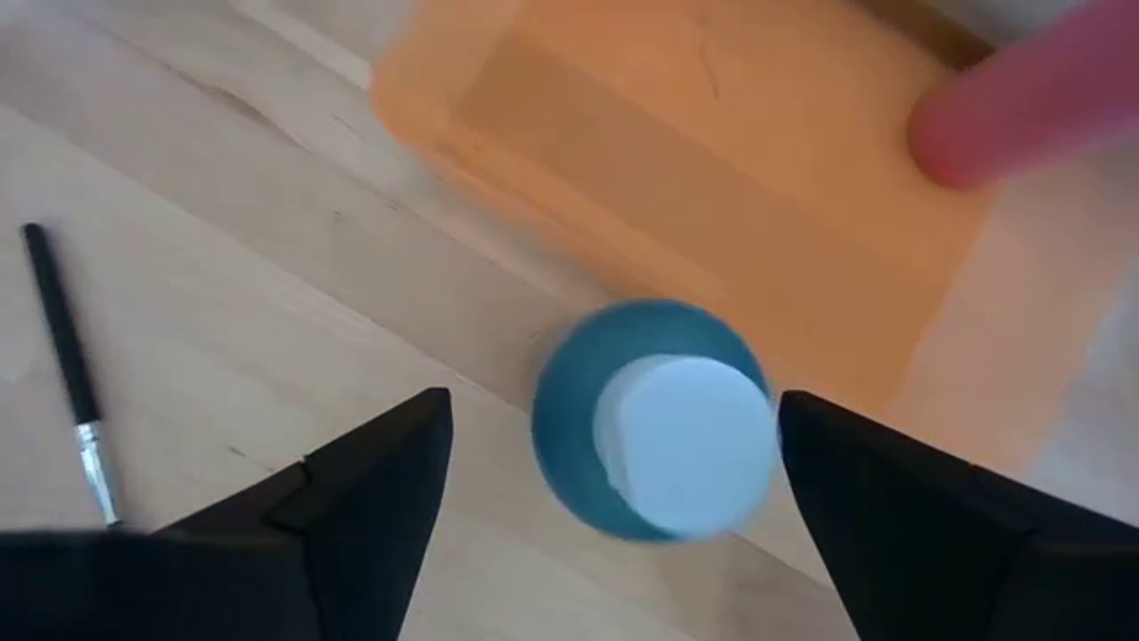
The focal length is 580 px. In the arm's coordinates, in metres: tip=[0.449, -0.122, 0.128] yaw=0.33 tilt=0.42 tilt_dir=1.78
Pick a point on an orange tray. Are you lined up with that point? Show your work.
Orange tray: at (677, 145)
Going straight down, the gripper lands at: (622, 415)
Gap right in the image ~ 0.046 m
Gap up in the image ~ 0.103 m
Image right, in the arm's axes = (cos(yaw), sin(yaw)) = (cos(0.33), sin(0.33)) = (0.946, 0.324)
Image up, in the arm's axes = (-sin(yaw), cos(yaw)) = (-0.324, 0.946)
Move = gap right * image right + gap up * image up = 0.046 * (0.946, 0.324) + 0.103 * (-0.324, 0.946) = (0.010, 0.112) m
Target = tip + move = (0.449, -0.122) + (0.010, 0.112) = (0.459, -0.010) m
Distance to move = sqrt(0.010**2 + 0.112**2) = 0.112 m
Lined up (within 0.02 m)? 0.112 >= 0.02, so no
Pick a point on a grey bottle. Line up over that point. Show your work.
Grey bottle: at (686, 437)
Going straight down, the gripper lands at: (622, 415)
Gap right in the image ~ 0.007 m
Gap up in the image ~ -0.001 m
Image right, in the arm's axes = (cos(yaw), sin(yaw)) = (cos(0.33), sin(0.33)) = (0.946, 0.324)
Image up, in the arm's axes = (-sin(yaw), cos(yaw)) = (-0.324, 0.946)
Move = gap right * image right + gap up * image up = 0.007 * (0.946, 0.324) + (-0.001) * (-0.324, 0.946) = (0.007, 0.001) m
Target = tip + move = (0.449, -0.122) + (0.007, 0.001) = (0.456, -0.121) m
Distance to move = sqrt(0.007**2 + 0.001**2) = 0.007 m
Already lined up (within 0.02 m)? 0.007 < 0.02, so yes
